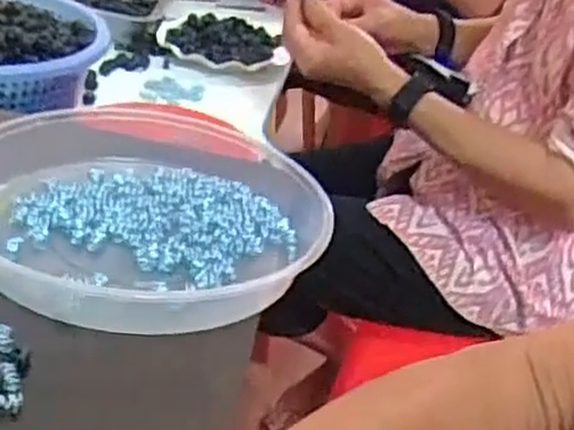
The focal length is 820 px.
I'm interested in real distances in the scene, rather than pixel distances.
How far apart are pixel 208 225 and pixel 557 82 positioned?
0.500m

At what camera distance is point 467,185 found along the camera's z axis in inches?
37.36

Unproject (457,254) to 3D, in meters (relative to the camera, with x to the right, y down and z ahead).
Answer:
(0.183, 0.046, 0.931)

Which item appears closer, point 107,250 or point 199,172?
point 107,250

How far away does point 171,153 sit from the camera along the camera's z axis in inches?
24.47

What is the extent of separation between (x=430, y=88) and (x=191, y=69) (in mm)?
322

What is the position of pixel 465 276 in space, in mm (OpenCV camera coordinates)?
(190, 69, 924)

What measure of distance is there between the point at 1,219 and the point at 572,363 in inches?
13.13

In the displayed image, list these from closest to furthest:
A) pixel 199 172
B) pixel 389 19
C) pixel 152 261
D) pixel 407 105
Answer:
1. pixel 152 261
2. pixel 199 172
3. pixel 407 105
4. pixel 389 19

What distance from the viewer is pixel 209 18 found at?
47.38 inches

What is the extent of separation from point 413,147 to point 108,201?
581 millimetres

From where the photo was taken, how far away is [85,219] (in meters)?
0.510

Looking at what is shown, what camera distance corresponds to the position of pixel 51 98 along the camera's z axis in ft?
2.569

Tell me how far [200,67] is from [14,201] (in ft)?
1.956

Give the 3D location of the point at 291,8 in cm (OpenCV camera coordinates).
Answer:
(0.1, -22.6, 93.2)

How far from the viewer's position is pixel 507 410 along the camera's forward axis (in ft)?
1.037

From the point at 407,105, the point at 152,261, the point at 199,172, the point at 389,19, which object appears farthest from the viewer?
the point at 389,19

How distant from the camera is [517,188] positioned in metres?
0.829

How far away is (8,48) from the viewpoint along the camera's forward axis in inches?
30.73

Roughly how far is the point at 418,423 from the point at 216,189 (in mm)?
300

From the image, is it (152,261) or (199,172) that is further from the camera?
(199,172)

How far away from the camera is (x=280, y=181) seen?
0.568 meters

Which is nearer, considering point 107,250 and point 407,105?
point 107,250
